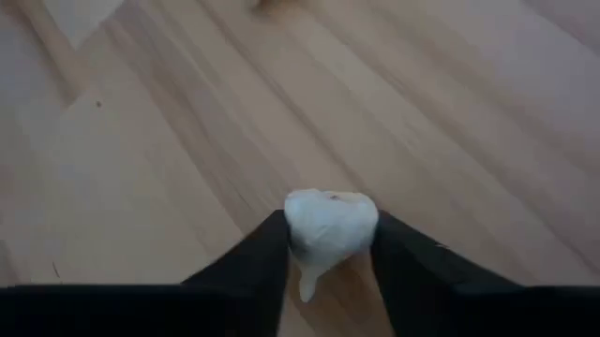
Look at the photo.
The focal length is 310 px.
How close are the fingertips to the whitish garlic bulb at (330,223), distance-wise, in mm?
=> About 16 millimetres
